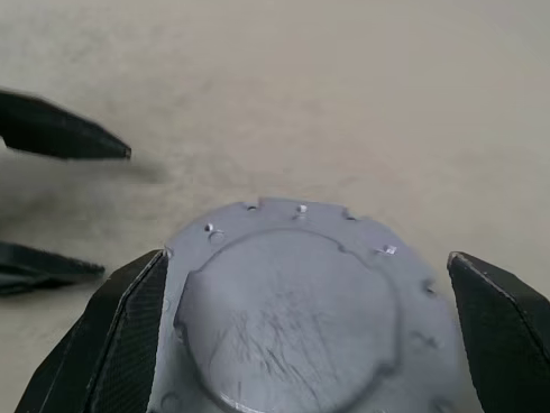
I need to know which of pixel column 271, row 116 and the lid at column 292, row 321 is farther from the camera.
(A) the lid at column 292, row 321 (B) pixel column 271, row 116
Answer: (B) pixel column 271, row 116
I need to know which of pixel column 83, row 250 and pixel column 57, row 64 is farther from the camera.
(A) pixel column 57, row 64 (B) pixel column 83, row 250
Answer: (A) pixel column 57, row 64
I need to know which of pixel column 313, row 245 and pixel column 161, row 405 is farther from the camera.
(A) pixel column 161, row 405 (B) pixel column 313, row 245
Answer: (B) pixel column 313, row 245
